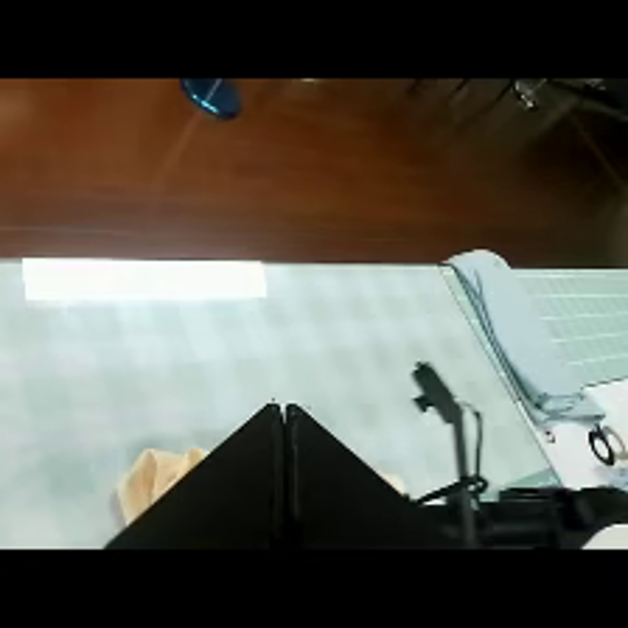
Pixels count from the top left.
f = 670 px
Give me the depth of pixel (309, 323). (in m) 0.852
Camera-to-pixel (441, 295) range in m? 1.052
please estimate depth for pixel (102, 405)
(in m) 0.637
